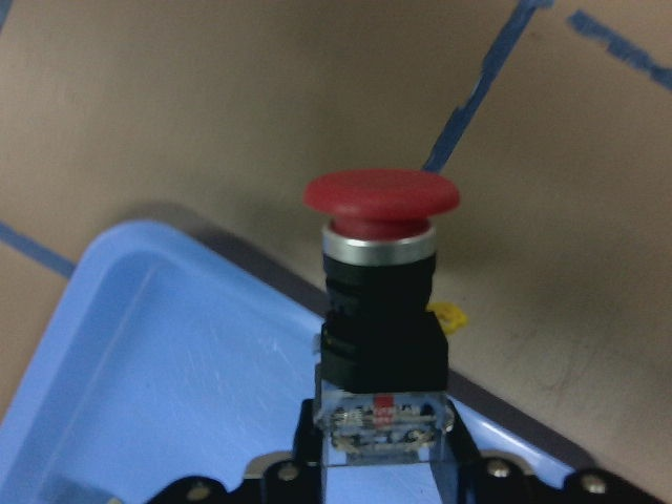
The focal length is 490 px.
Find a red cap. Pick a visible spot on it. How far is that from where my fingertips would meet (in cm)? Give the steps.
Where the fingertips would meet: at (376, 428), depth ≈ 16.0 cm
Red cap: at (374, 204), depth ≈ 12.0 cm
Ahead = object depth − fingertip depth = 12.0 − 16.0 = -4.0 cm
Right of the fingertips ≈ -0.4 cm
Down from the fingertips ≈ -7.0 cm
Total distance = √(ahead² + right² + down²) = √((-4.0)² + (-0.4)² + (-7.0)²) = 8.1 cm
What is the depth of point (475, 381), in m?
0.277
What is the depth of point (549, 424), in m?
0.279
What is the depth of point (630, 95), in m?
0.253
